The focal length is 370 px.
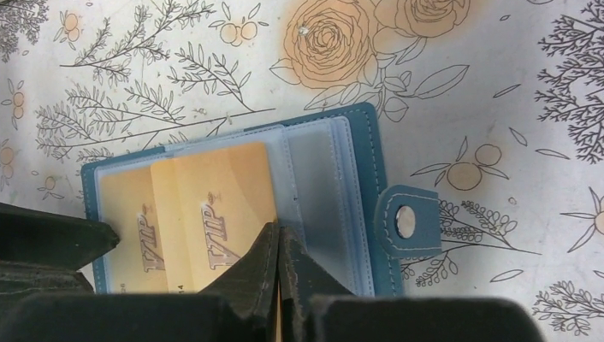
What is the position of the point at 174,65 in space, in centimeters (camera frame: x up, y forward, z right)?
(5.2, 18.3, -6.4)

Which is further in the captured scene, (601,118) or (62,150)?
(62,150)

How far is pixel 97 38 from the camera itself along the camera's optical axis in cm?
20.0

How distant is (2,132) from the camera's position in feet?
0.736

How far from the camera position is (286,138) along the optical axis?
0.506ft

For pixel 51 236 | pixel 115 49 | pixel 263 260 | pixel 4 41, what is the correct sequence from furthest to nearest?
pixel 4 41, pixel 115 49, pixel 51 236, pixel 263 260

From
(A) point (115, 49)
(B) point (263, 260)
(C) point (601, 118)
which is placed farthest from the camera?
(A) point (115, 49)

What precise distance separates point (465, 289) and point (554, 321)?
29mm

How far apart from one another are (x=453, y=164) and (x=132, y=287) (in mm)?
158

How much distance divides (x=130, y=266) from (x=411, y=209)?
136 mm

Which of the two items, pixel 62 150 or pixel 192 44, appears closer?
pixel 192 44

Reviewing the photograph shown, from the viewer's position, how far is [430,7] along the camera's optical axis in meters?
0.146

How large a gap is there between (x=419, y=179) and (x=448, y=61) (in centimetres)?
4.5

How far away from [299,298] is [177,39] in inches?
6.07

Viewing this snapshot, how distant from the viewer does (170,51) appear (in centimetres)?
18.4

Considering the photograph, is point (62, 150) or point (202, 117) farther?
point (62, 150)

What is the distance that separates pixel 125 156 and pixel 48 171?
6.1cm

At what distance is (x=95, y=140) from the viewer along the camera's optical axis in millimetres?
199

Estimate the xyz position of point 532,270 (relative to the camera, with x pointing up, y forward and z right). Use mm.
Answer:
(-35, 132, 81)

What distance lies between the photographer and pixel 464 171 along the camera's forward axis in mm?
140

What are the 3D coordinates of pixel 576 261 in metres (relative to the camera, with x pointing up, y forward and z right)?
(-0.031, 0.129, 0.093)

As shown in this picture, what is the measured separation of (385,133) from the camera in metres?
0.150

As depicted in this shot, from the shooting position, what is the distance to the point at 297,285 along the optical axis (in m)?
0.083
